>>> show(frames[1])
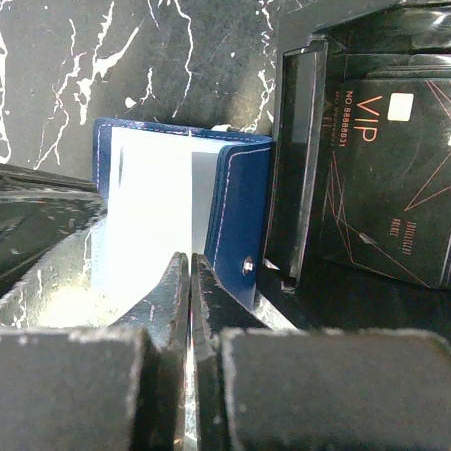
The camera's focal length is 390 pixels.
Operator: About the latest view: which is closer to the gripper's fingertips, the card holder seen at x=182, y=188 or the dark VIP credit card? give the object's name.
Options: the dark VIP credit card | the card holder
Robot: the card holder
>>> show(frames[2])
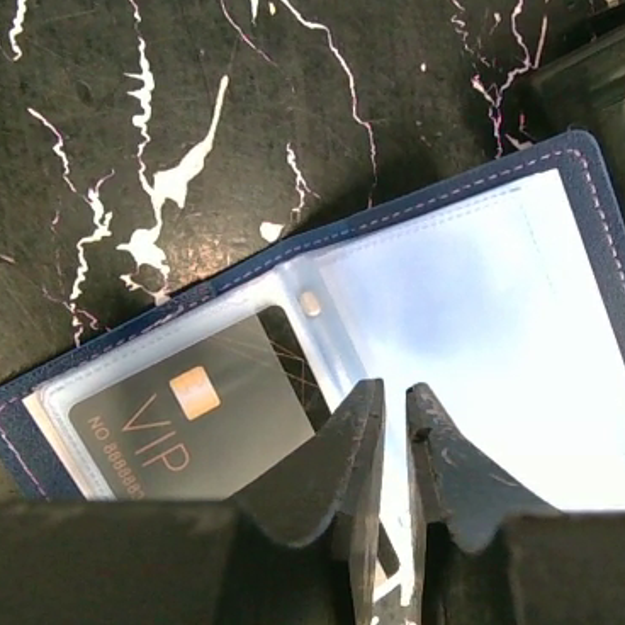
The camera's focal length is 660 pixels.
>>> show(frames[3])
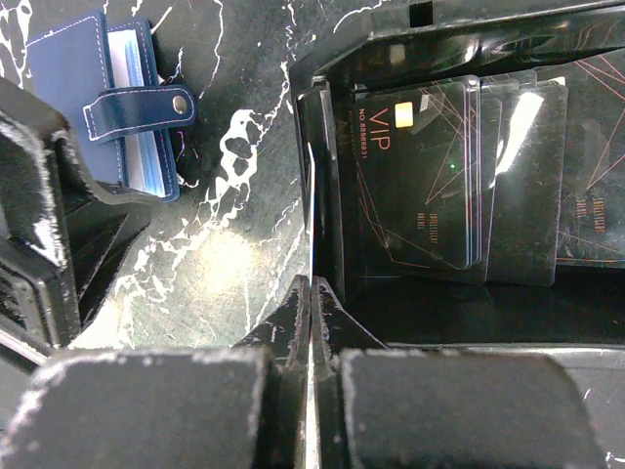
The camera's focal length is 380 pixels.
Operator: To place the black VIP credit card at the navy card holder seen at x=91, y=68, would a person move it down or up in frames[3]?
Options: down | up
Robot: up
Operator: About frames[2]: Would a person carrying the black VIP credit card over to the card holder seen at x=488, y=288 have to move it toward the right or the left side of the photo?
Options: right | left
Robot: right
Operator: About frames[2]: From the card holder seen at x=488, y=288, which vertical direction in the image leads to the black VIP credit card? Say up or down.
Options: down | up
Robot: down
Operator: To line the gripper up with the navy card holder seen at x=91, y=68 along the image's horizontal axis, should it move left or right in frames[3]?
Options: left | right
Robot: left
